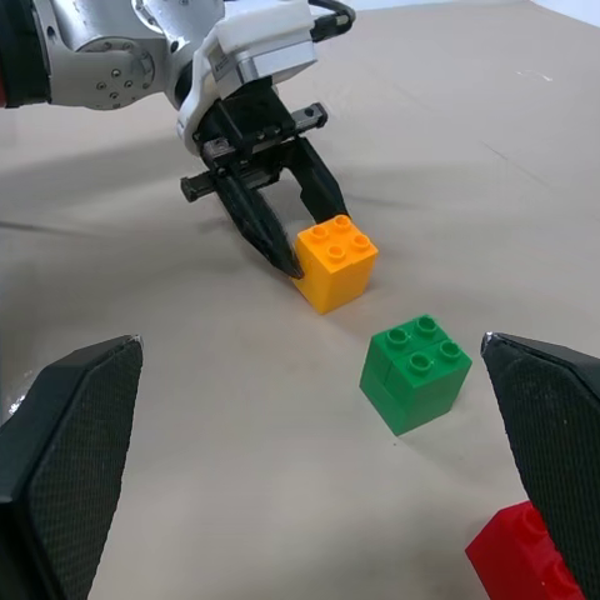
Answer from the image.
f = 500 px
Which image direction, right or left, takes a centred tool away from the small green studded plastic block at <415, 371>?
Left.
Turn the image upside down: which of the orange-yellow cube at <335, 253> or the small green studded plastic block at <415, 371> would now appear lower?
The orange-yellow cube.
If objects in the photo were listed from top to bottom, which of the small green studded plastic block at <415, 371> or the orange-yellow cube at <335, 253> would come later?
The small green studded plastic block.
